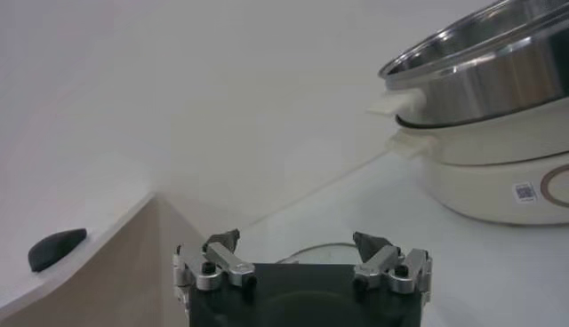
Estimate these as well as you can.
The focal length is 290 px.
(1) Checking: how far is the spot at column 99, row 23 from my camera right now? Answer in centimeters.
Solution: 56.9 cm
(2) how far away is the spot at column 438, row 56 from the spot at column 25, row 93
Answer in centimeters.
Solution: 79.4 cm
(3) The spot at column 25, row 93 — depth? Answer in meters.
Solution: 0.596 m
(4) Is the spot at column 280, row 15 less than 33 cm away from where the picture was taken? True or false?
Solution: False
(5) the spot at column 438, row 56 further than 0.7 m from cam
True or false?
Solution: False
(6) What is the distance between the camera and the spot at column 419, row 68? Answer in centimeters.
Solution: 30.4 cm
